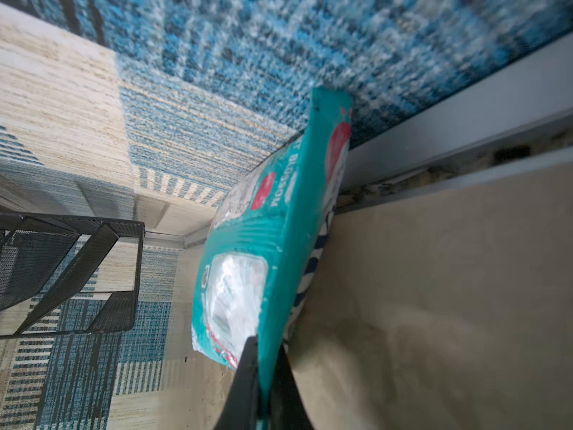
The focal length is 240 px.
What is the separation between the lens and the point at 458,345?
0.07 metres

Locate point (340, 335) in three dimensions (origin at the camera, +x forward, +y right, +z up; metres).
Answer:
(0.102, 0.021, -0.046)

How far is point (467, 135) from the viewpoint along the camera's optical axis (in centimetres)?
8.7

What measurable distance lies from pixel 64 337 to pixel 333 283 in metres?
0.74

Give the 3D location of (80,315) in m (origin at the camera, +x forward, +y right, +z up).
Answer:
(0.553, -0.515, -0.233)

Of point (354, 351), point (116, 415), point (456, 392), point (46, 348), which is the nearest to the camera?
point (456, 392)

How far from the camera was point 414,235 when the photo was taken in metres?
0.08

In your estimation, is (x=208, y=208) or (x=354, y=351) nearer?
(x=354, y=351)

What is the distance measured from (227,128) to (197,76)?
0.04 m

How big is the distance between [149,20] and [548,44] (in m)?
0.13

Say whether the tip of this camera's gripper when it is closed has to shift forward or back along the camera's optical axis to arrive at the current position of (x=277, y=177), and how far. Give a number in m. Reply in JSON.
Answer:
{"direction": "forward", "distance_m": 0.017}

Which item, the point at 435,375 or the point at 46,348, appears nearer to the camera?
the point at 435,375

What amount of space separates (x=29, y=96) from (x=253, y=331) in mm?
173

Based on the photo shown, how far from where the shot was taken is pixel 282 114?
12.6cm

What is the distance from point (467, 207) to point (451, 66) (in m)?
0.05

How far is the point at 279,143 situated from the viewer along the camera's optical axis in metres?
0.15

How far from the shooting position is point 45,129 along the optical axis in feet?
0.51

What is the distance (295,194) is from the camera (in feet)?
0.30

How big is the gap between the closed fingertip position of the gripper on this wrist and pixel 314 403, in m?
0.04

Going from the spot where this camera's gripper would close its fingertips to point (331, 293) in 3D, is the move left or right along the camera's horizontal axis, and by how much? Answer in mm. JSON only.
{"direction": "right", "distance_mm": 29}

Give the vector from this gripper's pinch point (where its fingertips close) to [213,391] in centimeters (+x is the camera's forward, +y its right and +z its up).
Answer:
(12.5, -5.9, -10.3)

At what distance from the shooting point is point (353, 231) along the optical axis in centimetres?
10.5

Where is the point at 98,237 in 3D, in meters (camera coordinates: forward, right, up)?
(0.280, -0.236, -0.026)

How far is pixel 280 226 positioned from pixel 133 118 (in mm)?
117

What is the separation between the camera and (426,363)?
2.90 inches

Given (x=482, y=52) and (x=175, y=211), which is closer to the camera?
(x=482, y=52)

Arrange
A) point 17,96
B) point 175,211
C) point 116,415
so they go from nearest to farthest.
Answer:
point 17,96 → point 175,211 → point 116,415
